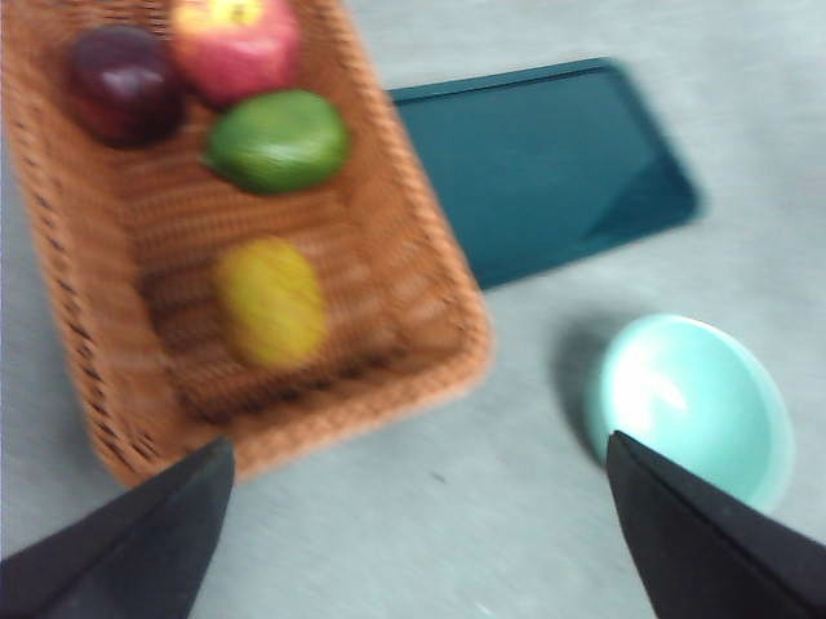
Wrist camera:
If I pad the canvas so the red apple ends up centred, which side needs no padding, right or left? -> Right.
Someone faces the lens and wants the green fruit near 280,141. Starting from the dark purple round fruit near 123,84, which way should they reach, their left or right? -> Left.
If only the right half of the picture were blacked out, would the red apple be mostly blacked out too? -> No.
